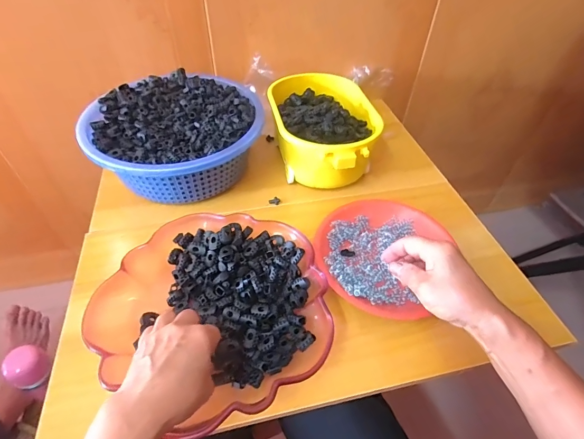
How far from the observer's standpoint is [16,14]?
0.552 m

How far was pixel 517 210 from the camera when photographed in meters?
1.270

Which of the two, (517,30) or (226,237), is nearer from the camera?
(226,237)

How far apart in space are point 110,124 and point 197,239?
253mm

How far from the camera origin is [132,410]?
24.7 cm

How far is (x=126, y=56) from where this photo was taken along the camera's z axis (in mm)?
631

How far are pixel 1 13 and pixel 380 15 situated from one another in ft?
2.148

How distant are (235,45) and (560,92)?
1.273 m

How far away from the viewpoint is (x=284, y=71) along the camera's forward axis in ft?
2.226

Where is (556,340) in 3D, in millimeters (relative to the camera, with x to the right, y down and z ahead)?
(332, 152, 425)

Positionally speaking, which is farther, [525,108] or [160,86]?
[525,108]

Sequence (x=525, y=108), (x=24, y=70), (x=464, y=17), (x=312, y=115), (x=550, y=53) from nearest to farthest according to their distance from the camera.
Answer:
(x=312, y=115) < (x=24, y=70) < (x=525, y=108) < (x=550, y=53) < (x=464, y=17)

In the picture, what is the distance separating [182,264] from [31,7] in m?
0.506

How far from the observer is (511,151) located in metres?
1.152

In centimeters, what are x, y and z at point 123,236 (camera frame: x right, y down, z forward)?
(-24.9, 2.5, 50.2)

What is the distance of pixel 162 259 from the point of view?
428 millimetres

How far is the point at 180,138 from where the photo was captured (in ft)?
1.717

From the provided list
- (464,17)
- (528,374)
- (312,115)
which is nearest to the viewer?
(528,374)

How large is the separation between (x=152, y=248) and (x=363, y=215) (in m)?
0.304

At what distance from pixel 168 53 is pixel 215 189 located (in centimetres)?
29.7

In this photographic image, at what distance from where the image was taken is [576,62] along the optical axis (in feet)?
3.612

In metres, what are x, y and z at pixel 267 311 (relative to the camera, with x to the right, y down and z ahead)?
(-0.028, 0.107, 0.395)

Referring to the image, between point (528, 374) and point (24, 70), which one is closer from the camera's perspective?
point (528, 374)
